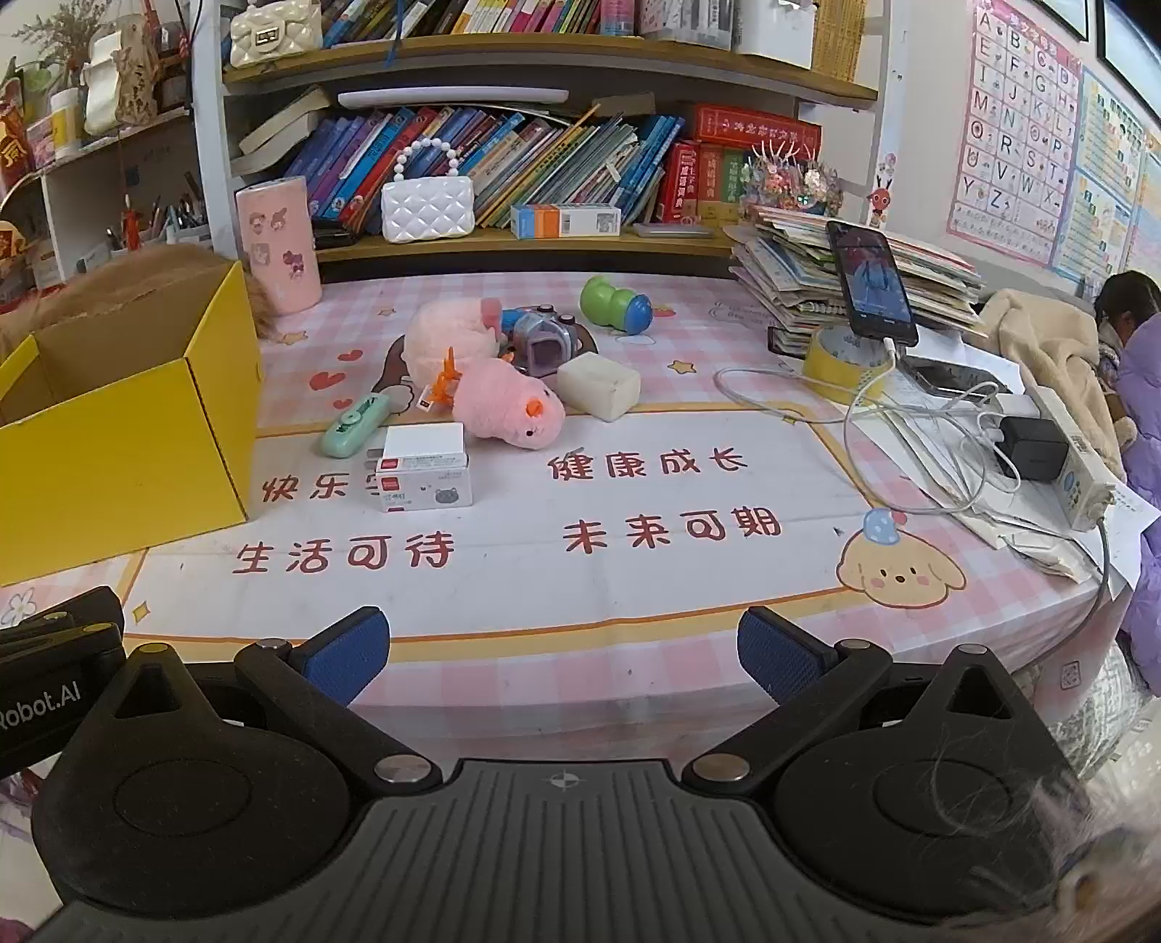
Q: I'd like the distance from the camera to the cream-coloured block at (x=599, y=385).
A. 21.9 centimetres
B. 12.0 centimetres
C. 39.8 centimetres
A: C.
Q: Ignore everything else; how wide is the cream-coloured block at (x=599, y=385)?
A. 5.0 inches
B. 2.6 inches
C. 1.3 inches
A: B.
